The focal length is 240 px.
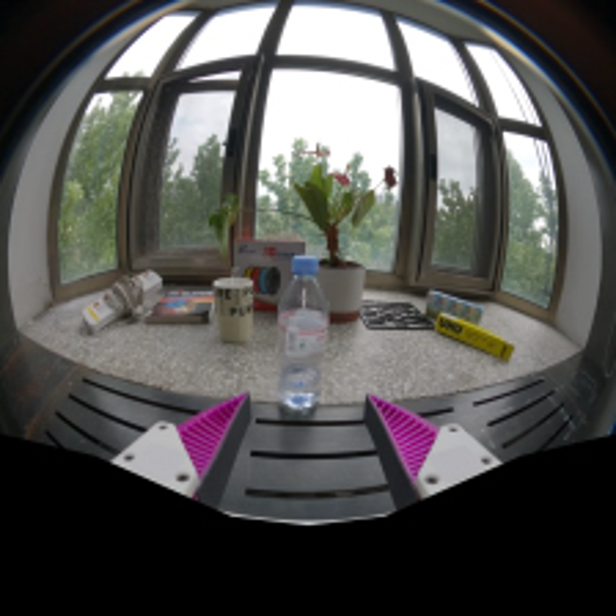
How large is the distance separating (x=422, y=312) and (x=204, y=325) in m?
0.712

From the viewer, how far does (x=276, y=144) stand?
83.8cm

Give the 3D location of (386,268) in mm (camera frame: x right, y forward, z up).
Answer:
(362, 1070, 182)

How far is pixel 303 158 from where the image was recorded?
869 mm

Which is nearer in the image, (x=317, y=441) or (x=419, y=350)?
(x=317, y=441)

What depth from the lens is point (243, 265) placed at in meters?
0.675

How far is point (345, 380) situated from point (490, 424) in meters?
0.293

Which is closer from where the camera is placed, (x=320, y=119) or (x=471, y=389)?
(x=471, y=389)

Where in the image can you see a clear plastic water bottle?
(303, 334)

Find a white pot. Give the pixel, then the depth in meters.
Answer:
(342, 284), 0.629 meters

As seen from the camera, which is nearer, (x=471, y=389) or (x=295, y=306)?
(x=295, y=306)

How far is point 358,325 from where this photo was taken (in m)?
0.657

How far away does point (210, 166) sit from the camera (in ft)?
2.737

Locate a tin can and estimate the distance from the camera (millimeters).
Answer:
[235, 306], 484 millimeters

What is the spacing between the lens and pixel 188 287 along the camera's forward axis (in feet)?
3.013

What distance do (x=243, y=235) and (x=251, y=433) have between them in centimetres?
84.2

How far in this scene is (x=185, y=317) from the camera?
0.584 meters

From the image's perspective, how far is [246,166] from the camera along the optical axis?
0.812 m

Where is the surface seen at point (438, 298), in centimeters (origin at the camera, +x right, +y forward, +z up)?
(42.9, 71.1, 2.9)

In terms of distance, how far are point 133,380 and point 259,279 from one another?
1.485 feet

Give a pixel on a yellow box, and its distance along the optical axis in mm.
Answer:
[474, 336], 542 mm

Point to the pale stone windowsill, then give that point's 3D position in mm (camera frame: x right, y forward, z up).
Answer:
[166, 361], at (-283, 410, -108)
